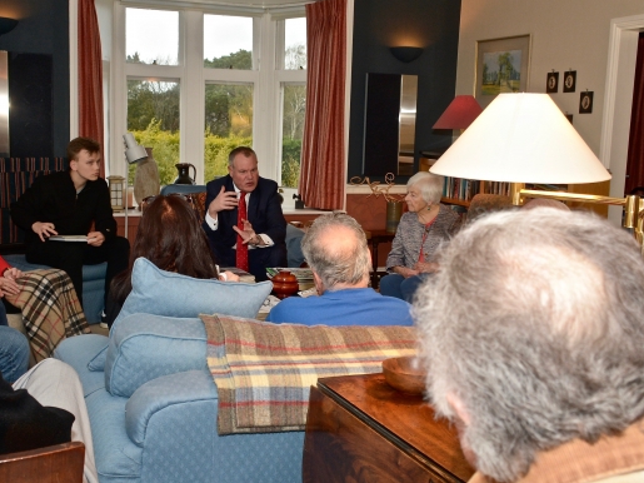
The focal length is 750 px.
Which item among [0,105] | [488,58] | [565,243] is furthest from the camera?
[488,58]

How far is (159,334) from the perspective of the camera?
202 centimetres

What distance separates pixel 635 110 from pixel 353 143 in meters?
2.54

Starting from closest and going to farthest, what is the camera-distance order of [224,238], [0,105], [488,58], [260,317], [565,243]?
[565,243], [260,317], [224,238], [0,105], [488,58]

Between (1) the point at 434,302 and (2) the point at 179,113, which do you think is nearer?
(1) the point at 434,302

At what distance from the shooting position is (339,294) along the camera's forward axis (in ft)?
7.68

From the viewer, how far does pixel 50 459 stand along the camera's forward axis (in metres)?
1.15

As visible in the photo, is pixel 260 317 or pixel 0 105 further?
pixel 0 105

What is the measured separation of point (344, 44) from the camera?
6.74 m

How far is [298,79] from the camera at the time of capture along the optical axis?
7.39m

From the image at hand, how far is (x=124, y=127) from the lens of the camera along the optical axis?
6942 millimetres

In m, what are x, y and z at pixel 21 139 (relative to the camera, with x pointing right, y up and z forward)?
(-2.34, 0.79, 5.80)

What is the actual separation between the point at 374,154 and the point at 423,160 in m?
0.46

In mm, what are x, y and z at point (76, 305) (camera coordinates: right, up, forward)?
(-1376, -361, 4194)

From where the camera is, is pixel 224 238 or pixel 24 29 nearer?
pixel 224 238

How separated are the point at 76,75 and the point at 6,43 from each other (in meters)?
0.56

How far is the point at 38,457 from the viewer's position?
3.74 ft

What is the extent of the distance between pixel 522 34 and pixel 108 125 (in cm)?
376

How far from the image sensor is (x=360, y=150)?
701 cm

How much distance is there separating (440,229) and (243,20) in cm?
368

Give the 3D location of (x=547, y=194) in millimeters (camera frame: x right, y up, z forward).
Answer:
(567, 118, 1897)

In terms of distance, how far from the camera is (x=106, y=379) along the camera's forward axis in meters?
2.18

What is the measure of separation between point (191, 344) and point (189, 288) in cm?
21
